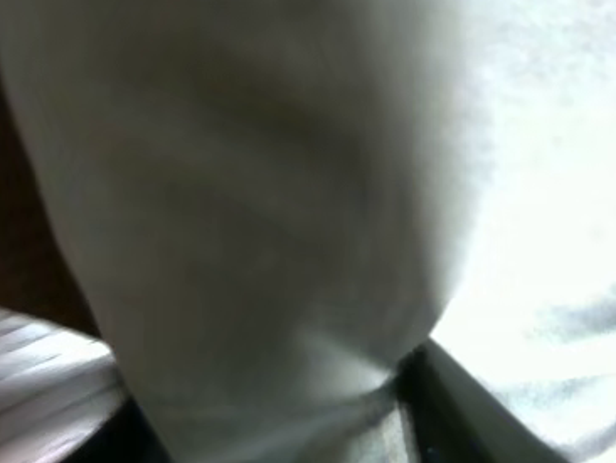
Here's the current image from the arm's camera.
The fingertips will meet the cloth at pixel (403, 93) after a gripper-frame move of two centimetres right, four centimetres up and two centimetres forward.
